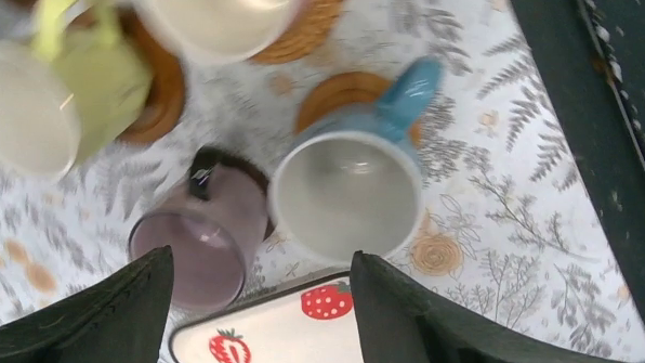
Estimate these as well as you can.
how far is the pink cup at column 206, row 220 away from the gripper tips
a. 159 millimetres b. 73 millimetres
Answer: a. 159 millimetres
what sideways move puts the gripper in line with the woven coaster at column 304, row 36?
a. left by 27 millimetres b. right by 27 millimetres
Answer: b. right by 27 millimetres
How far do the arm's fingertips sit from the blue cup at column 346, row 182?
a. 286 millimetres b. 179 millimetres c. 457 millimetres
Answer: b. 179 millimetres
How far past the fingertips, in the pointing direction, is the woven coaster at column 304, row 36?
a. 117 millimetres b. 213 millimetres c. 36 millimetres d. 65 millimetres
Answer: b. 213 millimetres
